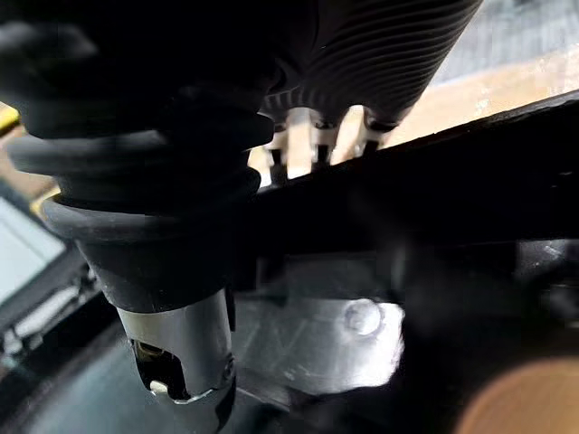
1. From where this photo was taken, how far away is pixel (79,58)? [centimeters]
3.3 cm
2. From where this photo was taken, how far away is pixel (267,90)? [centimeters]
6.3 cm
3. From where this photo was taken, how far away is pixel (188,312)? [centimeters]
7.4 cm
